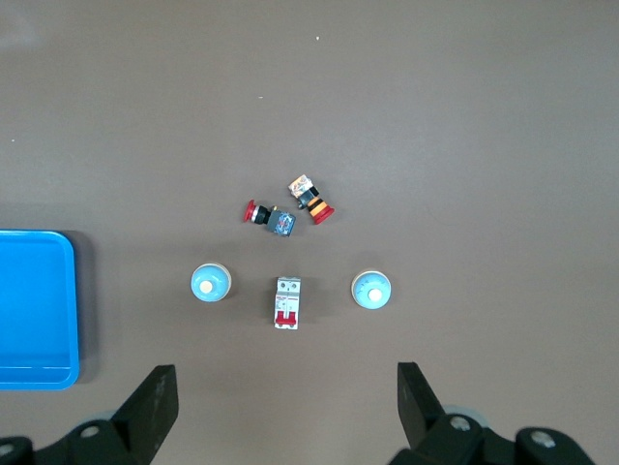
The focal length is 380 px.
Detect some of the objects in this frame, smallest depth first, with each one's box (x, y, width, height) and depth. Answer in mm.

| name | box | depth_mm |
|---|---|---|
| white circuit breaker | [275, 277, 26, 52] | 566 |
| blue round button | [191, 263, 40, 39] | 579 |
| blue round button | [351, 270, 40, 40] | 589 |
| blue plastic tray | [0, 230, 79, 159] | 630 |

